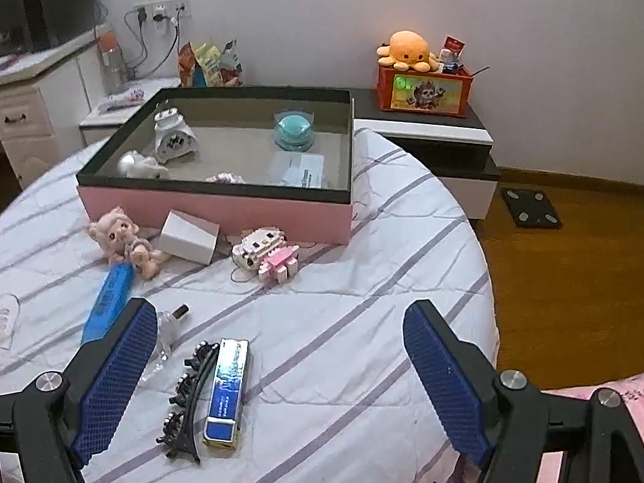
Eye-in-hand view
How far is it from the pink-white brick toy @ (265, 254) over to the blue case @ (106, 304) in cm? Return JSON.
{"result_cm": 14.0}
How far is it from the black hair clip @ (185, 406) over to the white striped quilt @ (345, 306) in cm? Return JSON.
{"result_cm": 14.2}
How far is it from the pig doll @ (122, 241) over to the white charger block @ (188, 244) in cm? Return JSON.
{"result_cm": 6.0}
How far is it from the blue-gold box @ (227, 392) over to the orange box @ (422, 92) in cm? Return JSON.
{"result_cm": 123.0}
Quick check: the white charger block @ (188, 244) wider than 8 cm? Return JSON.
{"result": false}
